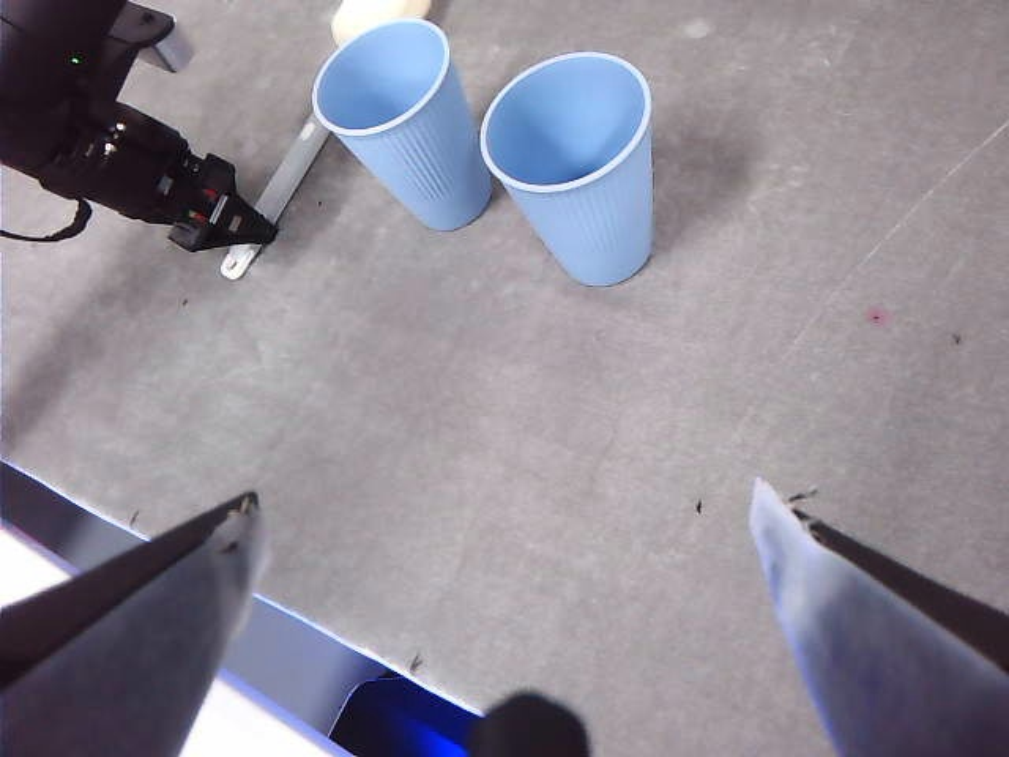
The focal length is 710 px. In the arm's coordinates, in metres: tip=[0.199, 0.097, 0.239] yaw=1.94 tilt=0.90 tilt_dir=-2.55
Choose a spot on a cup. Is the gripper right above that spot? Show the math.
Cup: at (387, 93)
Where the gripper would land: (646, 666)
Gap right in the image ≈ -0.123 m
Gap up in the image ≈ 0.320 m
Image right, in the arm's axes = (cos(yaw), sin(yaw)) = (cos(1.94), sin(1.94)) = (-0.361, 0.933)
Image up, in the arm's axes = (-sin(yaw), cos(yaw)) = (-0.933, -0.361)
Move = gap right · image right + gap up · image up = -0.123 · (-0.361, 0.933) + 0.320 · (-0.933, -0.361) = (-0.254, -0.230) m
Goal = tip + move = (0.199, 0.097) + (-0.254, -0.230) = (-0.055, -0.133) m
Distance to move = √((-0.254)² + (-0.230)²) = 0.343 m
Lined up (within 0.02 m)? 0.343 ≥ 0.02, so no
